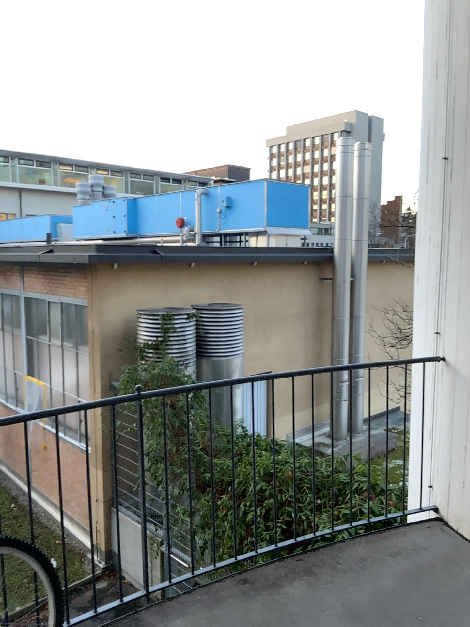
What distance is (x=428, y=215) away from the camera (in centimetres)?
339

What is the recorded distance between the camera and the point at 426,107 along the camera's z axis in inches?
131

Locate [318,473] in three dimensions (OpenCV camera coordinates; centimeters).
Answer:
(48, 95, 300)

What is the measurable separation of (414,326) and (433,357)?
0.32 meters

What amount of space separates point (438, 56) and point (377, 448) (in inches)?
95.2

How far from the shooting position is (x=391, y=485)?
10.5ft

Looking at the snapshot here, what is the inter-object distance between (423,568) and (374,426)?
2.58 ft

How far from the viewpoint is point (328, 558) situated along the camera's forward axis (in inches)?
111

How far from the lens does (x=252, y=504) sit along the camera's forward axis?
9.30 feet

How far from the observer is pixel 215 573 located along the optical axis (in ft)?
8.82

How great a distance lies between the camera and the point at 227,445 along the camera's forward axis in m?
2.72

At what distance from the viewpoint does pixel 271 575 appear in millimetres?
2697

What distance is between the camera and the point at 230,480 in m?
2.76

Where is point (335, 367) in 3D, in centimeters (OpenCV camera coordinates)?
(57, 34, 296)

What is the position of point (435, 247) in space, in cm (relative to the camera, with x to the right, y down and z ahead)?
(128, -37, 331)
